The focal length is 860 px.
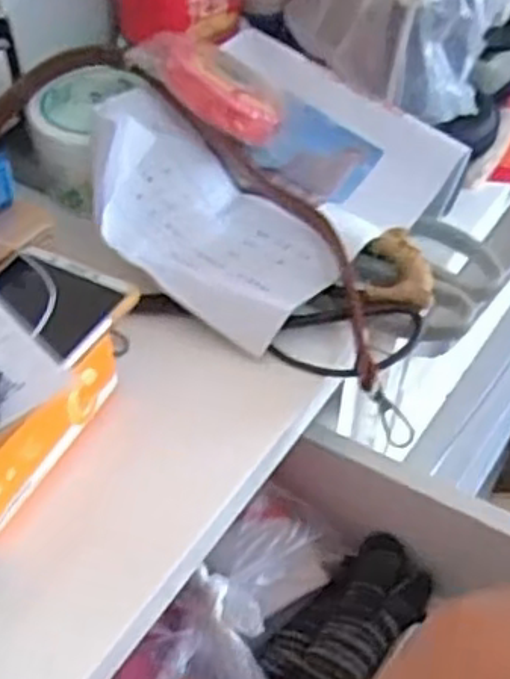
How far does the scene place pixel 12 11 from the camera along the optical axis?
22.27 inches

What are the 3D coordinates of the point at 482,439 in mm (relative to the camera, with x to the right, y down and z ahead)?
(280, 128, 1080)

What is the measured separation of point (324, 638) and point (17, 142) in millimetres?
391

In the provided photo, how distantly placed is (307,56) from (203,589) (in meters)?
0.36

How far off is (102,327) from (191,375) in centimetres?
8.0

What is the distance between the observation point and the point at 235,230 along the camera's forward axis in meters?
0.53

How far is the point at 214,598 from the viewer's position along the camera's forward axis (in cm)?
47.2

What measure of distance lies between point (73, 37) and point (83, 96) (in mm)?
48

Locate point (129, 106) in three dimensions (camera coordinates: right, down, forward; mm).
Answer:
(-78, -139, 553)

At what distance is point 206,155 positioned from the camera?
0.56 meters

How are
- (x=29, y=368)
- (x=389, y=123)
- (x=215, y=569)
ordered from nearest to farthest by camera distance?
1. (x=29, y=368)
2. (x=215, y=569)
3. (x=389, y=123)

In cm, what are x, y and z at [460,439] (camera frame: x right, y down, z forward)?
(25.2, 12.7, 106.8)

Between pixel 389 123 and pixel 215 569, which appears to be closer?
pixel 215 569

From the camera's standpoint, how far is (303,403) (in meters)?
0.48

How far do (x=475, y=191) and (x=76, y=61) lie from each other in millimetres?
275

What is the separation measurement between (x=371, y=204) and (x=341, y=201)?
0.02m

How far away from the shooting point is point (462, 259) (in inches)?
22.13

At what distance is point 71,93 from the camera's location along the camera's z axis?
575mm

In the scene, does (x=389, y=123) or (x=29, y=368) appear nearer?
(x=29, y=368)

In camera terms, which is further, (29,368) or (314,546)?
(314,546)

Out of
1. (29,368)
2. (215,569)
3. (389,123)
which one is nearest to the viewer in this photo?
(29,368)

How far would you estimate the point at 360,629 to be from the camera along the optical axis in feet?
1.64

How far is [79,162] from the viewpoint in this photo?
1.800ft
